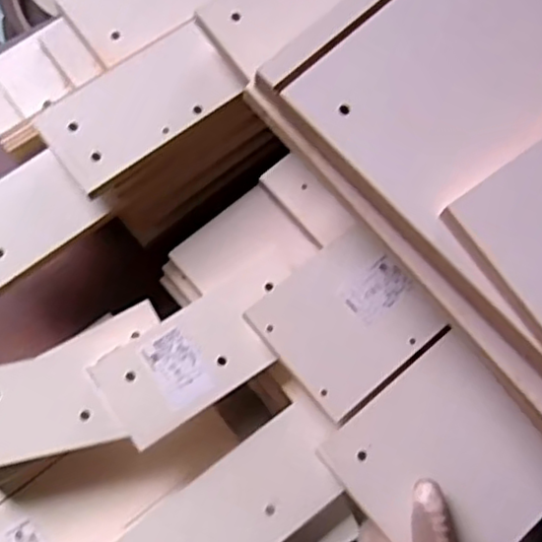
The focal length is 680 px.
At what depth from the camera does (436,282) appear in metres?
0.468

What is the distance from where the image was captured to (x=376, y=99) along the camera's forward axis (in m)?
0.458

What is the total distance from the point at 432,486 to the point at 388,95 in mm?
279

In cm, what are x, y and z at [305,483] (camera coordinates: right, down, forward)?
(2.8, 16.7, 52.8)

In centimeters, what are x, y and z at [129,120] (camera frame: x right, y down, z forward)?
(-11.6, -12.4, 56.1)

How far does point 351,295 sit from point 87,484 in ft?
0.901

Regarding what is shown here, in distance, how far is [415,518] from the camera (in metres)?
0.478

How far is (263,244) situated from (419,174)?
0.591 feet

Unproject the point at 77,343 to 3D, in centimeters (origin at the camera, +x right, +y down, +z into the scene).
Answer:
(-16.2, 6.1, 56.9)

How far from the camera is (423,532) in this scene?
1.525 ft

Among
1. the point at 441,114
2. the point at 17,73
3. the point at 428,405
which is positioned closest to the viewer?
the point at 441,114

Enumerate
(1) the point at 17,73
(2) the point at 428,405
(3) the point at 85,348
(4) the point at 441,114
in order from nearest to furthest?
(4) the point at 441,114 < (2) the point at 428,405 < (3) the point at 85,348 < (1) the point at 17,73

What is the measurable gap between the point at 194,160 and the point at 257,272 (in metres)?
0.112

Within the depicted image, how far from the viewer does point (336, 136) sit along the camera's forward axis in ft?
1.468

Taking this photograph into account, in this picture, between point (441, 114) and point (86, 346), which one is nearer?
point (441, 114)

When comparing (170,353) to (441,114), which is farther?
(170,353)

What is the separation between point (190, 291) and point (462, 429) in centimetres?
25.2

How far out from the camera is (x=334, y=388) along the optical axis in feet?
1.694

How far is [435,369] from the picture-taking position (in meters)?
0.513

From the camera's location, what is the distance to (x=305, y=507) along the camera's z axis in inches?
20.59

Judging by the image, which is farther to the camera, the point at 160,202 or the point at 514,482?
the point at 160,202

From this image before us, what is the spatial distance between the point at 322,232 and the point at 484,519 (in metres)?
0.263

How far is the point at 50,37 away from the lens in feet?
2.101
